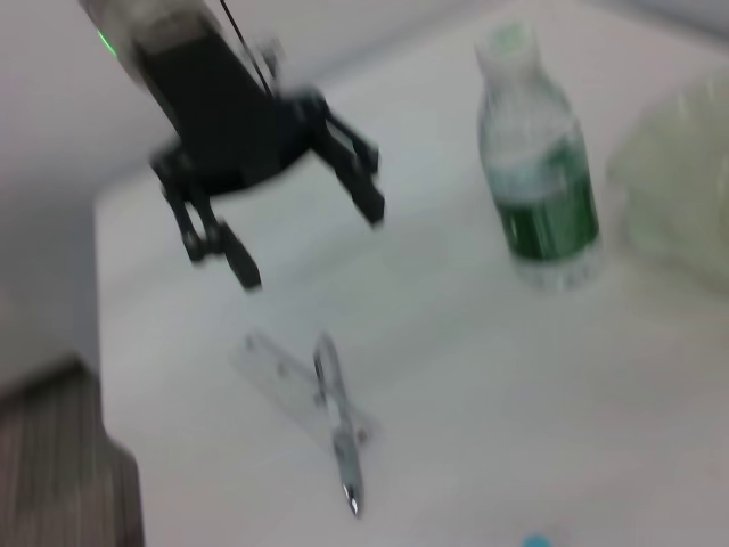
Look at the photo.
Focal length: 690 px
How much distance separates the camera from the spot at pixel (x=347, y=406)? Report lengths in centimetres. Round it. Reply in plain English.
From the viewpoint of this photo, the spot at pixel (x=347, y=406) is 44 cm away.
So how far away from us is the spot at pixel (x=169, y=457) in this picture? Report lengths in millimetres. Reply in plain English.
The estimated depth of the spot at pixel (x=169, y=457) from the camera is 466 mm.
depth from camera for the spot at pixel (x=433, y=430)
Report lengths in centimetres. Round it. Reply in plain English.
Measured from the camera, the spot at pixel (x=433, y=430) is 41 cm away.
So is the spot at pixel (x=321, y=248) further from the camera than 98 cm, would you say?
no
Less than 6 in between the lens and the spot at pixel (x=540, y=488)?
no
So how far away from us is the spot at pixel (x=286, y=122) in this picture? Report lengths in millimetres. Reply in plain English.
From the viewpoint of this photo, the spot at pixel (x=286, y=122) is 354 mm away.
